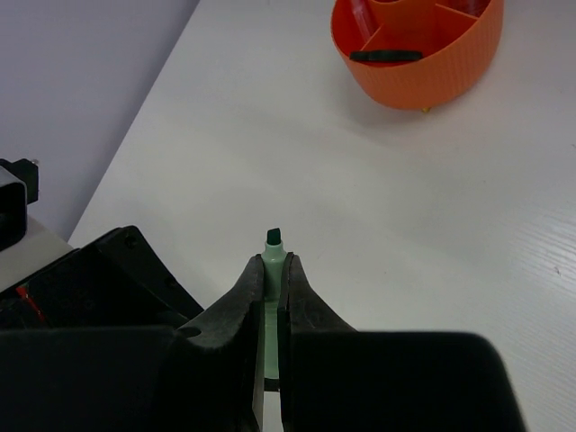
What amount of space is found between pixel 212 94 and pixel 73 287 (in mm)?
450

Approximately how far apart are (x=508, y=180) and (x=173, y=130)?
48.9 cm

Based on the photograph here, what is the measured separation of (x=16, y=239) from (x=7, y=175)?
0.111 feet

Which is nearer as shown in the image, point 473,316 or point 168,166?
point 473,316

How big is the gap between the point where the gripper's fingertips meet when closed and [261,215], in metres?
0.299

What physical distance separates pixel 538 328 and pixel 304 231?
9.18 inches

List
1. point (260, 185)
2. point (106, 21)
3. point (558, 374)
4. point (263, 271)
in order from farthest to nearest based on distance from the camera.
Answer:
1. point (106, 21)
2. point (260, 185)
3. point (558, 374)
4. point (263, 271)

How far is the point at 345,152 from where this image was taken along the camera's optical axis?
1.347ft

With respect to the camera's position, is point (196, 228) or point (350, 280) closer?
point (350, 280)

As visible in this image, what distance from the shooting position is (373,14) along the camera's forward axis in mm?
342

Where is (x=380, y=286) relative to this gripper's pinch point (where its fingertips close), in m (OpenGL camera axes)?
(0.094, -0.047, -0.199)

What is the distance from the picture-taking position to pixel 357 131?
0.409 m

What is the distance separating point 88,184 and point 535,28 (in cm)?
71.2

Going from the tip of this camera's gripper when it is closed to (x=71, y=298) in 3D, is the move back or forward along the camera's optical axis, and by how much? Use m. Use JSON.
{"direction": "forward", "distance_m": 0.024}

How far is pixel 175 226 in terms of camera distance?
1.710 feet

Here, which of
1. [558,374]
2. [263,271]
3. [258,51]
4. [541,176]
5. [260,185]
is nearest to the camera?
[263,271]

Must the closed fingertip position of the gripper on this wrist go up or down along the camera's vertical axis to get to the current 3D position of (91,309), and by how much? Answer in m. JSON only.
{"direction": "down", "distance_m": 0.027}

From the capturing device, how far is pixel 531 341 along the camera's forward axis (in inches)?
10.89

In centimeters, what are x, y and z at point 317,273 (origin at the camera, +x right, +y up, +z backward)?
(3.0, -5.9, -38.6)

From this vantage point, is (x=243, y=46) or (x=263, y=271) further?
(x=243, y=46)

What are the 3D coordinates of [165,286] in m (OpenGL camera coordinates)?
(-0.069, -0.038, -0.196)

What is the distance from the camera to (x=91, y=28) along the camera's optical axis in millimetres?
565

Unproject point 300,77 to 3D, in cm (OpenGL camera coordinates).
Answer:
(1.4, 19.0, -47.9)

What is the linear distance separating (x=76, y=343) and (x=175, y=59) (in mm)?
711

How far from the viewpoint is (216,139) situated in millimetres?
529

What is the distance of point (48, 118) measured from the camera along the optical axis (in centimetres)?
57.7

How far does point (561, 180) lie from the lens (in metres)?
0.296
